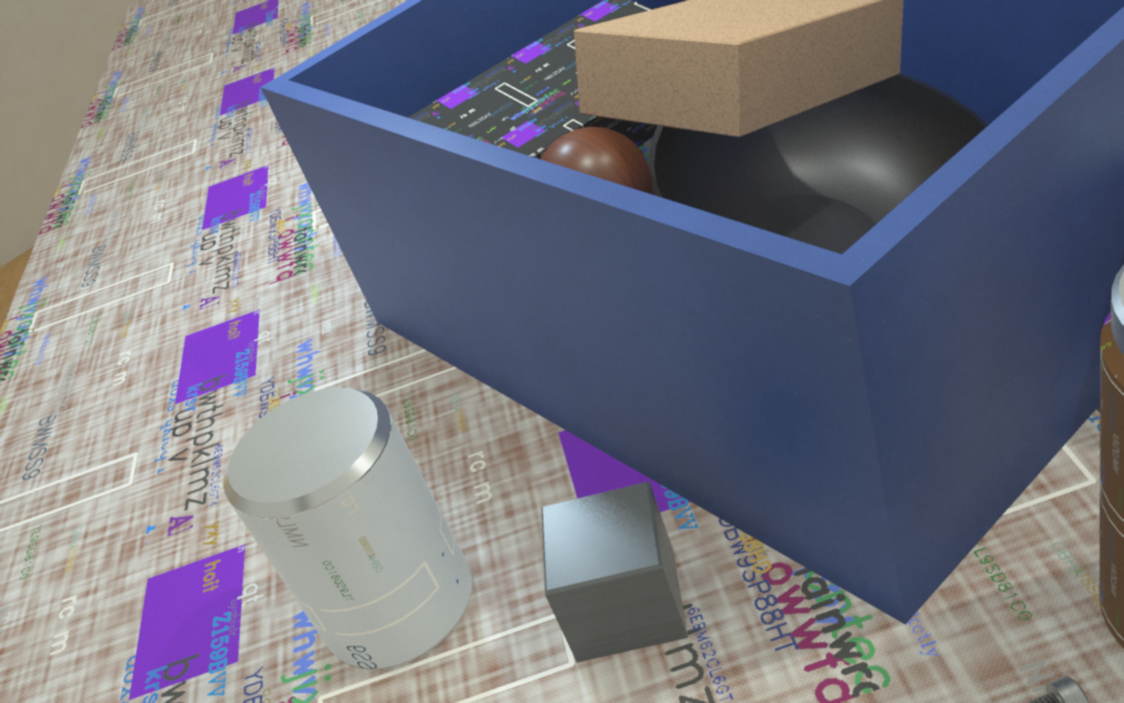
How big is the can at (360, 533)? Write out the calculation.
Physical size ≈ 12.5 cm
Edges: (276, 407), (435, 645)
Size in pixels = √((435 - 276)² + (645 - 407)²) = 286 px
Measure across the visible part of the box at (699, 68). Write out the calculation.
Physical size ≈ 16.9 cm
Edges: (577, 68), (899, 68)
Size in pixels = 899 - 577 = 322 px
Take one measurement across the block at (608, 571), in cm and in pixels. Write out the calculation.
Physical size ≈ 6.6 cm
Edges: (591, 495), (626, 651)
Size in pixels = √((626 - 591)² + (651 - 495)²) = 160 px
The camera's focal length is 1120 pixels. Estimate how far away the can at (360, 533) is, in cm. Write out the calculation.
Distance = focal length · physical size / size in pixels = 1120 · 12.5 / 286 = 49.0 cm
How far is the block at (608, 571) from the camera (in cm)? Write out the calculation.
Distance = focal length · physical size / size in pixels = 1120 · 6.6 / 160 = 46.2 cm
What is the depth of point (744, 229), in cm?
38.0
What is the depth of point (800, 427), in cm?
41.1
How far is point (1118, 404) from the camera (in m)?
0.34
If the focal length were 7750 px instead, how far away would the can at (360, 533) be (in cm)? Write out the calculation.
Distance = focal length · physical size / size in pixels = 7750 · 12.5 / 286 = 338.7 cm
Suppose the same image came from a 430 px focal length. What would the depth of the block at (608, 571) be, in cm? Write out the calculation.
Distance = focal length · physical size / size in pixels = 430 · 6.6 / 160 = 17.7 cm
